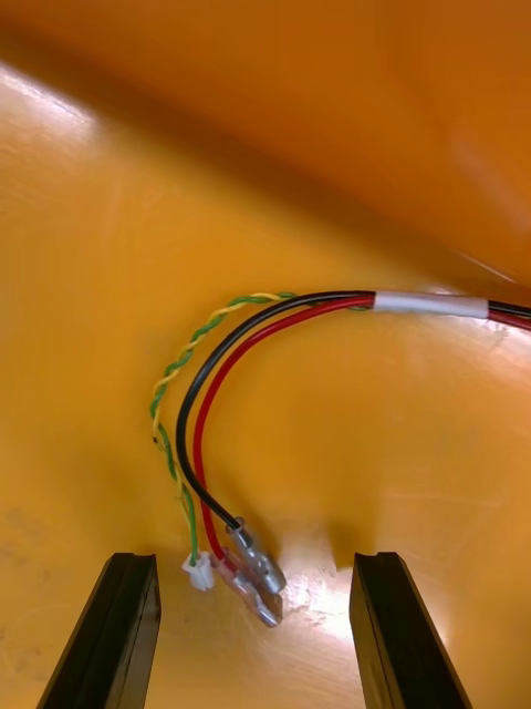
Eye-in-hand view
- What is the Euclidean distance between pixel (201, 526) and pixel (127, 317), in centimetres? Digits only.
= 5.4
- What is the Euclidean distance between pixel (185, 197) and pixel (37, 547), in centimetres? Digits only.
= 9.2
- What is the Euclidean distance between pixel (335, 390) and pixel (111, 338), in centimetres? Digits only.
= 5.2
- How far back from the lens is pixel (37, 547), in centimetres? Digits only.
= 10.8
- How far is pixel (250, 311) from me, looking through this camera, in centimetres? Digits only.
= 9.5
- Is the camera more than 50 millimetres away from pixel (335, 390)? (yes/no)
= Yes.
